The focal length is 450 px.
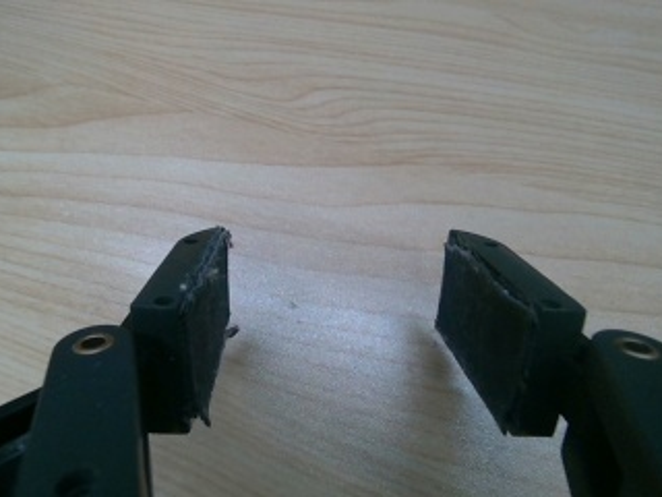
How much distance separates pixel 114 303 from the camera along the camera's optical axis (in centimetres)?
11.6

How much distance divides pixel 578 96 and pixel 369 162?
84mm

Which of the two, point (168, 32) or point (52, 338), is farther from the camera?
point (168, 32)

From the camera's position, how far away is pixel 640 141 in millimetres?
156

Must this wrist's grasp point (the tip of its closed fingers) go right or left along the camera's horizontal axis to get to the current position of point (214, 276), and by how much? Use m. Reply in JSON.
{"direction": "left", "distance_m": 0.023}

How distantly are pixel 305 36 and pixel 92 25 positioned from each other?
0.303ft

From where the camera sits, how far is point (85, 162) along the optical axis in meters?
0.142

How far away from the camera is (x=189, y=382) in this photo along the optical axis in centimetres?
7.1

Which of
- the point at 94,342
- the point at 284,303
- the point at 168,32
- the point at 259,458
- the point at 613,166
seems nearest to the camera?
the point at 94,342

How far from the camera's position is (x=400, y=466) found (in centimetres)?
9.8

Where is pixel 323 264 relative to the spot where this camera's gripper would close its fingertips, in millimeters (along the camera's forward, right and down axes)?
(12, -3, -2)

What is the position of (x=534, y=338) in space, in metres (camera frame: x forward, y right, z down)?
(0.071, 0.031, 0.014)

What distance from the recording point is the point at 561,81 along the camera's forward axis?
172mm

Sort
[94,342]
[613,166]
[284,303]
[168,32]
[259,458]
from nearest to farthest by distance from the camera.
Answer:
1. [94,342]
2. [259,458]
3. [284,303]
4. [613,166]
5. [168,32]

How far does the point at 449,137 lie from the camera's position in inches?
6.06

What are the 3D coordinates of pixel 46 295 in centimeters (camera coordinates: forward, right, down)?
(11.6, -7.7, 1.3)

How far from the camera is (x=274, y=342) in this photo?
4.41 inches

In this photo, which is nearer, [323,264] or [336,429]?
[336,429]

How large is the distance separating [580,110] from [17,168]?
193 mm

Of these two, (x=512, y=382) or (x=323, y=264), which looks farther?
(x=323, y=264)

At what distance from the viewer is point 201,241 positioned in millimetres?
90

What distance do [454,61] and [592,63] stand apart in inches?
2.07

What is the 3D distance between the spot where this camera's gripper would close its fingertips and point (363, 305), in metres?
0.013

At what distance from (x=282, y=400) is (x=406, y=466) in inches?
1.21

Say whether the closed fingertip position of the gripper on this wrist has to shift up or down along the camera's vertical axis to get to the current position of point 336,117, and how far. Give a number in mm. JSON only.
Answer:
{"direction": "up", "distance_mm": 52}

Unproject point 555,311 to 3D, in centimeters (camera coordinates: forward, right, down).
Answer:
(7.0, 3.3, 0.9)

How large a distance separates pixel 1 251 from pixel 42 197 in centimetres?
2.1
